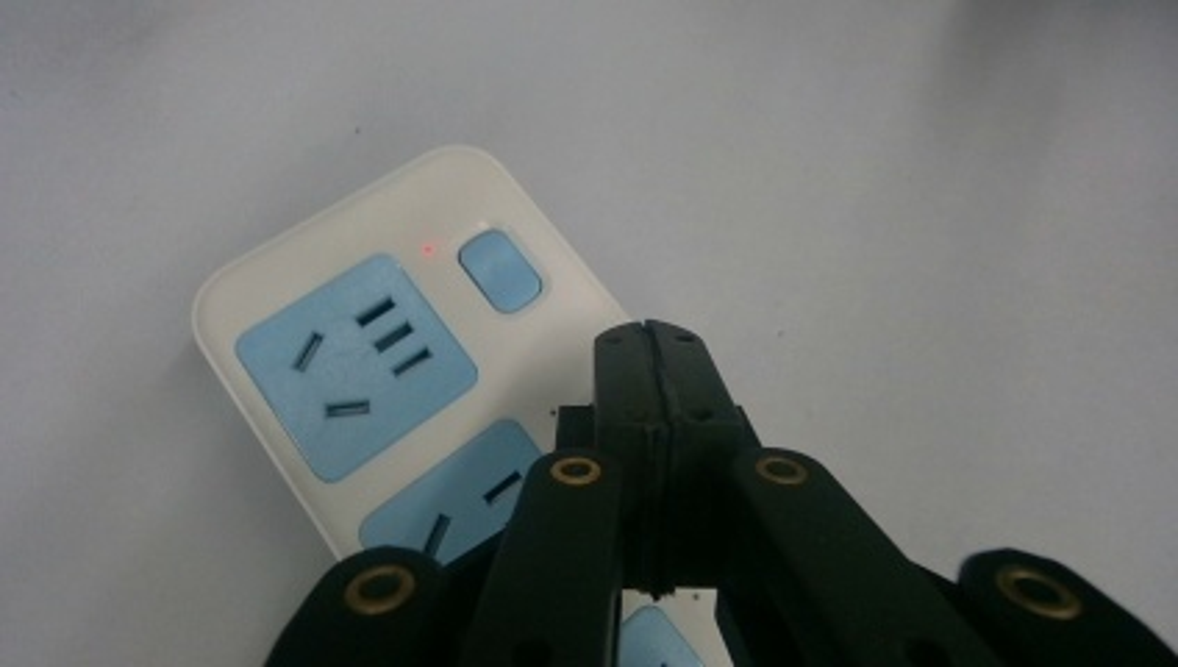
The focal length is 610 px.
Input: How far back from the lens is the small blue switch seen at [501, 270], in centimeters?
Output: Maybe 12.5 cm.
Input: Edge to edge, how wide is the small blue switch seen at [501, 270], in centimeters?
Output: Roughly 1.1 cm.
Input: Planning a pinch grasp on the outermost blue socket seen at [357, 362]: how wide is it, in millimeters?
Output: I'd estimate 34 mm.
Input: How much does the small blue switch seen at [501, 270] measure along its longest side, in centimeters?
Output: That's around 1.8 cm.
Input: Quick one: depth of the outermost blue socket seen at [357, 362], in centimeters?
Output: Somewhere near 11.5 cm.
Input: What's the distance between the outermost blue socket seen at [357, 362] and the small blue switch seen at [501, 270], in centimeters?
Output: It comes to 3.4 cm.
